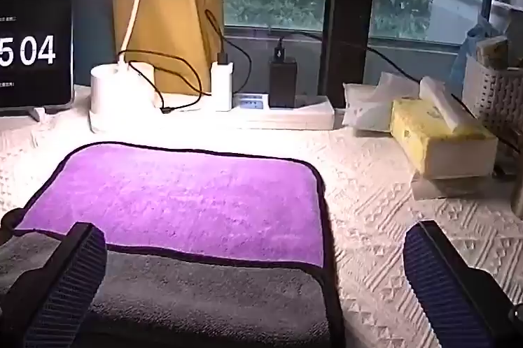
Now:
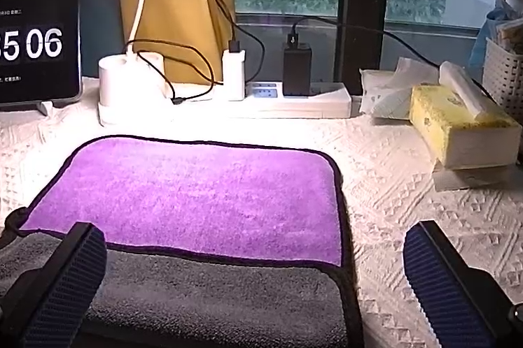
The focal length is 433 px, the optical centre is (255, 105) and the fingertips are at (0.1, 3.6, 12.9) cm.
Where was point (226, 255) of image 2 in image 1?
[214, 256]
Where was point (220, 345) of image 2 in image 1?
[210, 339]
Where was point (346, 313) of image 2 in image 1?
[329, 311]
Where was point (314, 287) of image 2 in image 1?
[298, 286]
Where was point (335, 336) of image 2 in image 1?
[317, 331]
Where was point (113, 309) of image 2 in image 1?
[108, 304]
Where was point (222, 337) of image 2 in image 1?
[211, 331]
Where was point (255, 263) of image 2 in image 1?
[242, 264]
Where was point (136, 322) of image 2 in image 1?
[130, 316]
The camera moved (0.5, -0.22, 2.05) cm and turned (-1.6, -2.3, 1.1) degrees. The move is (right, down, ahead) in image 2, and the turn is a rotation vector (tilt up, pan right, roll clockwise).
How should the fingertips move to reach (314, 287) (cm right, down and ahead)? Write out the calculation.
In image 1: (298, 286)
Lens distortion: significant, but it mostly cancels in the depth
With the camera's turn undone = (298, 286) rotated by (1.6, 2.3, -1.1) degrees = (318, 272)
Parallax in y = 272 - 287 = -15 px
Pixels from centre = 272 - 105 = 167 px
Depth = (focal length × move down - pixels from centre × move ahead) / parallax = (433 × (-0.22) - 167 × 2.05) / (-15) = (-95.26 - 342.35) / (-15) = -437.61 / (-15) = 29.2 cm
Right of the camera ≈ 4.3 cm
Down from the camera ≈ 13.1 cm
Offset = (right, down, depth) - fingertips = (4.3, 13.1, 29.2) - (0.1, 3.6, 12.9) = (4.2, 9.5, 16.3) cm
If I closed now, would that point be between the fingertips? no
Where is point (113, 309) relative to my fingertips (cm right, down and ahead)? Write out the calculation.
In image 1: (108, 304)
Lens distortion: significant, but it mostly cancels in the depth
With the camera's turn undone = (108, 304) rotated by (1.6, 2.3, -1.1) degrees = (132, 290)
Parallax in x = 132 - 113 = 19 px
Pixels from centre = 132 - 255 = -123 px
Depth = (focal length × move right - pixels from centre × move ahead) / parallax = (433 × 0.5 - (-123) × 2.05) / 19 = (216.5 - (-252.15)) / 19 = 468.65 / 19 = 24.7 cm
Right of the camera ≈ -9.1 cm
Down from the camera ≈ 13.2 cm
Offset = (right, down, depth) - fingertips = (-9.1, 13.2, 24.7) - (0.1, 3.6, 12.9) = (-9.2, 9.6, 11.8) cm
If I closed now, would that point be between the fingertips? no
